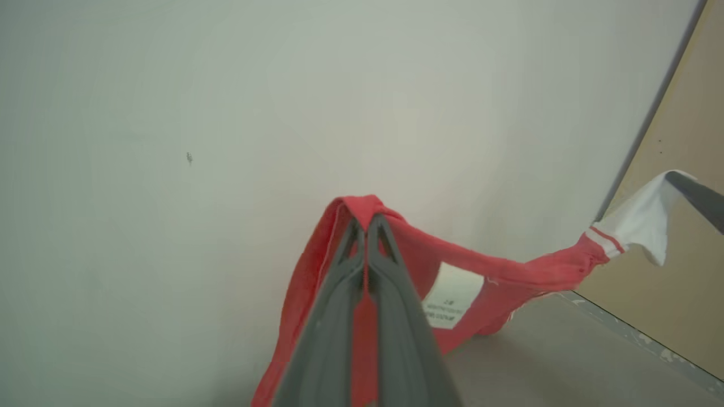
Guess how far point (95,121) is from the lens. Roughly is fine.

Roughly 21 cm.

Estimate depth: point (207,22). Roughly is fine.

Roughly 22 cm.

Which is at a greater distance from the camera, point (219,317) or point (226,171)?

Point (219,317).

